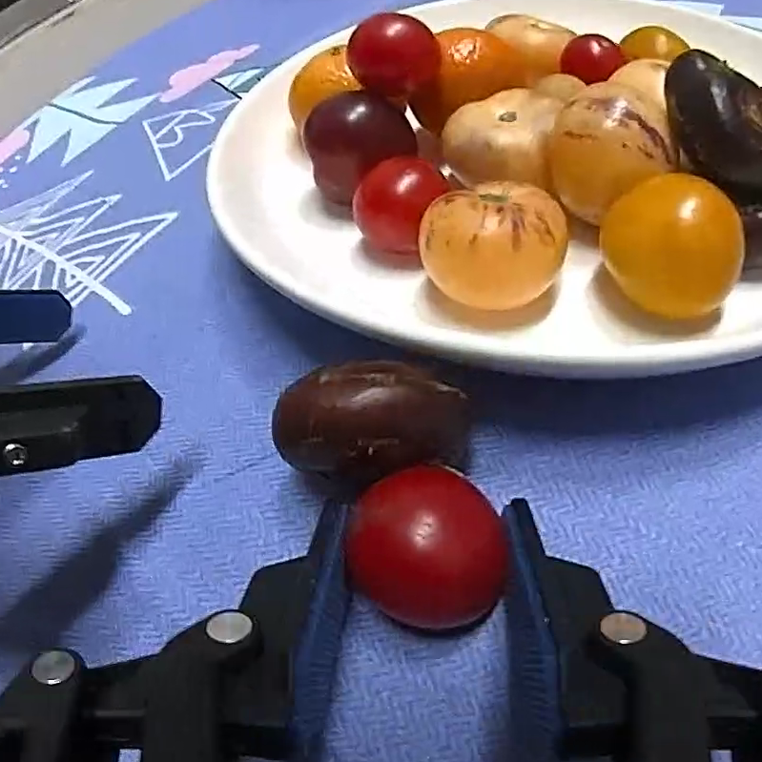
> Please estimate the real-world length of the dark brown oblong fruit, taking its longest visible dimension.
approximately 41 mm
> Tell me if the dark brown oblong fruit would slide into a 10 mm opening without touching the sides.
no
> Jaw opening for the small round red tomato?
approximately 35 mm
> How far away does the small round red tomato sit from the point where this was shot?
approximately 103 mm
